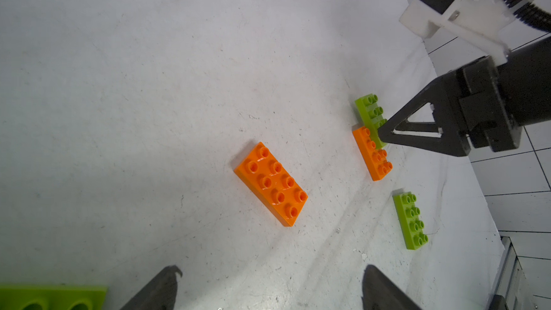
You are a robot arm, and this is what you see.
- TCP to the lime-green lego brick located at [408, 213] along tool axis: 14.0 cm.
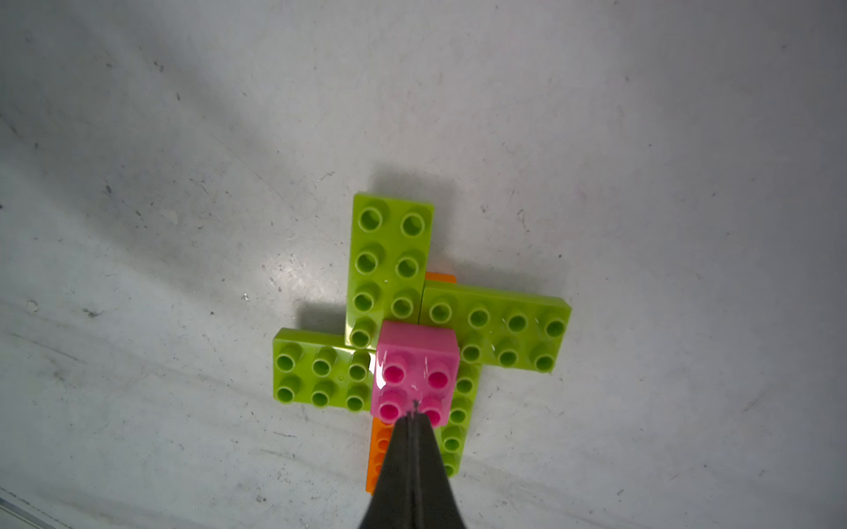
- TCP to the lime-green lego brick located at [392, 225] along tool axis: 4.6 cm.
